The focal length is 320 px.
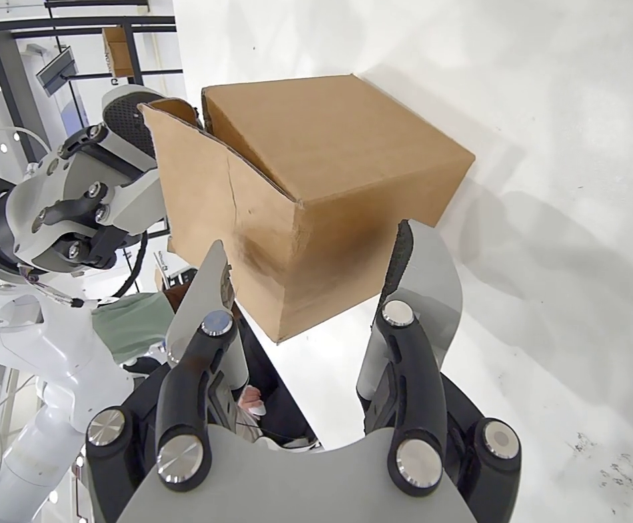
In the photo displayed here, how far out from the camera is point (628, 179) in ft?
0.263

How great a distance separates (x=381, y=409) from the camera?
0.077 m

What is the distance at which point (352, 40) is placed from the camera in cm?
15.2

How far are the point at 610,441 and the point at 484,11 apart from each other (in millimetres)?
155

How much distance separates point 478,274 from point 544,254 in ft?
0.099

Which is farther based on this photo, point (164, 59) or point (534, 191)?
point (164, 59)

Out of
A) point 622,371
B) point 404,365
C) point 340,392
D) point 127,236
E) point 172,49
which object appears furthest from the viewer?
point 172,49

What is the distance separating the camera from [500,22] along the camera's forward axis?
0.307 feet

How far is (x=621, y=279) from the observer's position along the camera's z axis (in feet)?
0.294

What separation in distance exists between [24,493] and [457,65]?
0.650 metres

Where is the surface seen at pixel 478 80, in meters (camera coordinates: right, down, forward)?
(0.057, -0.065, 0.107)

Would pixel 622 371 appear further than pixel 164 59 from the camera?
No

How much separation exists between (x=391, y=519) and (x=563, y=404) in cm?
10.5

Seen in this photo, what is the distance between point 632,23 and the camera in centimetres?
6.7

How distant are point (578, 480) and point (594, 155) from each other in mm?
124

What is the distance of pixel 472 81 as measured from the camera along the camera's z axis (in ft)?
0.357

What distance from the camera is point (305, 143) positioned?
0.101 meters

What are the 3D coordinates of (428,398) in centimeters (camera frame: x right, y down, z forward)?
(2.2, 2.8, 6.6)

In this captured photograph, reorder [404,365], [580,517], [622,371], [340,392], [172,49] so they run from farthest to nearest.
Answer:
[172,49]
[340,392]
[580,517]
[622,371]
[404,365]

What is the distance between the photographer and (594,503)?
0.116 meters

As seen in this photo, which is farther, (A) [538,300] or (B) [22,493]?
(B) [22,493]

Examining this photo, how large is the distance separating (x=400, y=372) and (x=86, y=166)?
0.201 metres

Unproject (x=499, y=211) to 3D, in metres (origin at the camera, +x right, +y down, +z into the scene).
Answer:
(0.068, -0.019, 0.117)
